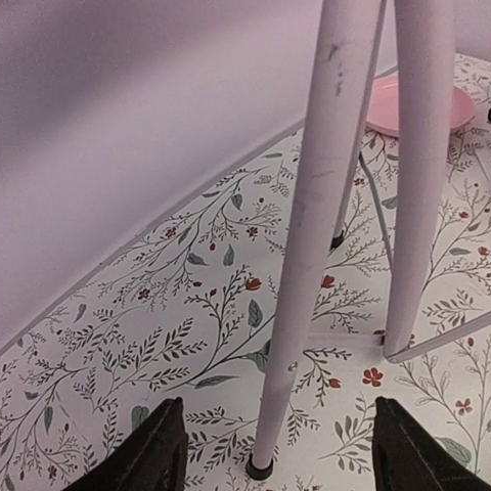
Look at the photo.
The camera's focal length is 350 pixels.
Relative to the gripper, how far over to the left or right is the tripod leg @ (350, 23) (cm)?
right: 1.5

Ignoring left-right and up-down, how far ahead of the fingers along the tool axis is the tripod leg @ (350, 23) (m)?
0.015

